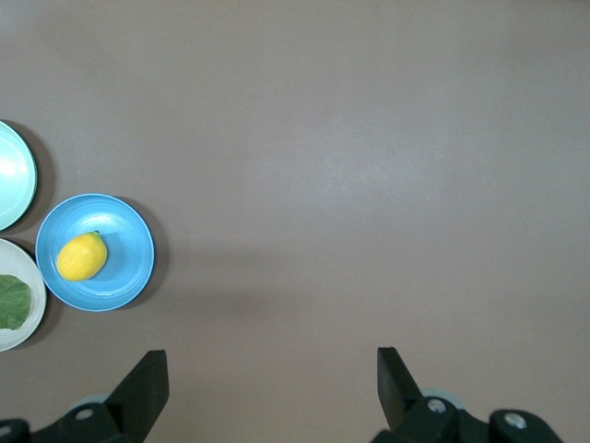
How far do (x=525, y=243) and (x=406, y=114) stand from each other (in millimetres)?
298

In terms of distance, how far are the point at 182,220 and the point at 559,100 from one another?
66.0 cm

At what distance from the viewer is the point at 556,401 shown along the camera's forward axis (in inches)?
24.41

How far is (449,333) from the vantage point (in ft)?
2.015

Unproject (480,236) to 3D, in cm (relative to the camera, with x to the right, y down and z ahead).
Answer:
(31.1, 2.3, 60.2)

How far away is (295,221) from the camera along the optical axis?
1.985ft

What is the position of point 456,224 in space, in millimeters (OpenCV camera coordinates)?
(270, 3, 601)

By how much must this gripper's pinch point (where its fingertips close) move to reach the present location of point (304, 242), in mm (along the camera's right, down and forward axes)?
(23, -27, 443)

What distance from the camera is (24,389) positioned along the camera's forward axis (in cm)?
63.2

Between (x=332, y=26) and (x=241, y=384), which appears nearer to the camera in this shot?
(x=332, y=26)

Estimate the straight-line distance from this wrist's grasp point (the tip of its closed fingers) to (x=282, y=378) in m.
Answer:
0.508

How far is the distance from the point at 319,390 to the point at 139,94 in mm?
594

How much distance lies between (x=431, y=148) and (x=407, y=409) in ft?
1.800

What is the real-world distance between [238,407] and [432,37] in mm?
713

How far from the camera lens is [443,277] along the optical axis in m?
0.608

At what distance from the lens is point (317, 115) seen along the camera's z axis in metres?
0.592

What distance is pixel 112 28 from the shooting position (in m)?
0.587

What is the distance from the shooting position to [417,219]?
0.602 metres

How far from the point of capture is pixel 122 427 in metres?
0.109

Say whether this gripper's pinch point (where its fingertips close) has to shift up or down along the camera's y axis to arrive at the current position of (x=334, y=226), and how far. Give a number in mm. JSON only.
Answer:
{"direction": "up", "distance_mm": 54}

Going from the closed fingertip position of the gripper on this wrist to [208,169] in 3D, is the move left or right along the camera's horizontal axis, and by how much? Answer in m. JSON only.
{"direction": "left", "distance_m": 0.138}

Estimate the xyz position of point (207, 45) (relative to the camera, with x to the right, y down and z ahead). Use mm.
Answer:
(-148, -293, 587)

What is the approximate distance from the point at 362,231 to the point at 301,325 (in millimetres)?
193
